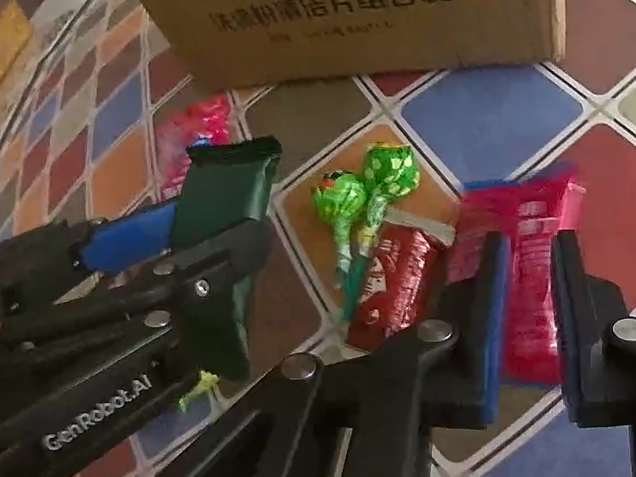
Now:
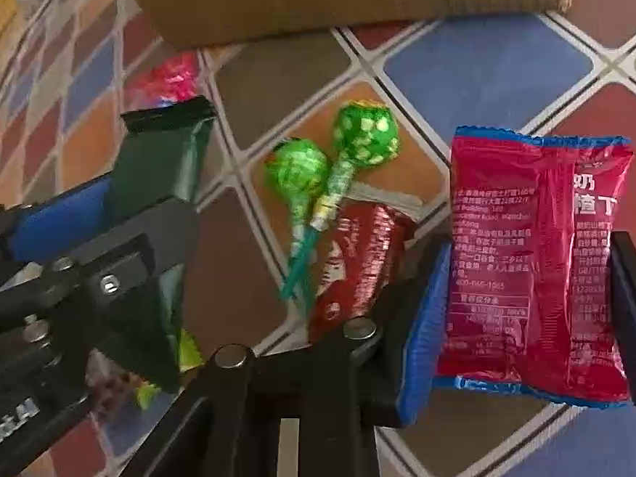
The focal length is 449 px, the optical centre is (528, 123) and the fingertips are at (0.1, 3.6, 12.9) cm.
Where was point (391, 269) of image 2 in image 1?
[425, 284]
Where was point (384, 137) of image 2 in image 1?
[410, 172]
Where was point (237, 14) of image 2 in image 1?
[267, 61]
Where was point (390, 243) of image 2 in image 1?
[425, 262]
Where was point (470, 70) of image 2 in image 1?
[475, 115]
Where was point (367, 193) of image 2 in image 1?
[406, 219]
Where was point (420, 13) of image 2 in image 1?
[432, 64]
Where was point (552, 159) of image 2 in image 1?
[547, 190]
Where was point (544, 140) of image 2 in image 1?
[541, 174]
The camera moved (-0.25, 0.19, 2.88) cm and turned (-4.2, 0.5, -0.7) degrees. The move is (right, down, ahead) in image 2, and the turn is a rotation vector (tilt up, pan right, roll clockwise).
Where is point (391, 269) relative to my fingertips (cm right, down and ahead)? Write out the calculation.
Match in image 1: (425, 284)
Lens distortion: too large to triangulate
Depth by eye: about 12.4 cm
Right of the camera: about -4.1 cm
Down from the camera: about 4.3 cm
From the fingertips = (right, down, depth) - fingertips = (-4.1, 4.3, 12.4) - (0.1, 3.6, 12.9) = (-4.2, 0.7, -0.5) cm
Between the fingers? maybe
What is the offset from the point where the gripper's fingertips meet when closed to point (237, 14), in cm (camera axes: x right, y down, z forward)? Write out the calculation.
Match in image 1: (267, 61)
Lens distortion: too large to triangulate
Depth by eye: about 18.1 cm
Right of the camera: about -14.2 cm
Down from the camera: about -5.3 cm
From the fingertips = (right, down, depth) - fingertips = (-14.2, -5.3, 18.1) - (0.1, 3.6, 12.9) = (-14.3, -8.9, 5.2) cm
Between the fingers? no
